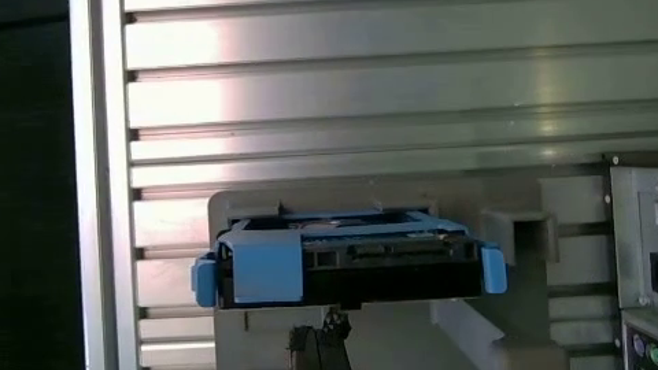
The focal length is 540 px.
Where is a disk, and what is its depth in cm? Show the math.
Pixel: (346, 261)
Endpoints: (198, 258), (502, 258)
Apparent size = 502 - 198 = 304 px
Actual size ≈ 11.3 cm
Depth = focal length · actual size / apparent size = 540 · 11.3 / 304 = 20.1 cm
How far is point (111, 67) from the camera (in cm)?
36.5
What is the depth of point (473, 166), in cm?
35.9
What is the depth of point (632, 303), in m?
0.34
